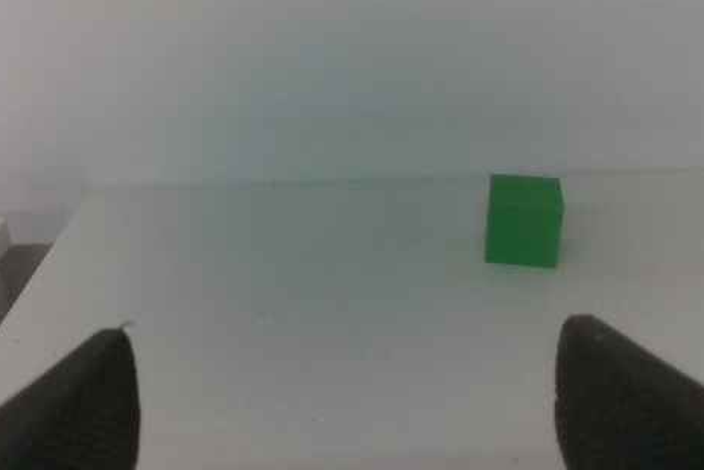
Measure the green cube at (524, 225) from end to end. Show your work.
Physical span ≈ 6.9 cm
Edges: (521, 263), (528, 177)
Span in pixels = sqrt((528 - 521)^2 + (263 - 177)^2) = 86 px
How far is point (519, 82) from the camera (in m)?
0.627
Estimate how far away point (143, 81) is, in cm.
61.2
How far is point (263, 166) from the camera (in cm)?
65.1
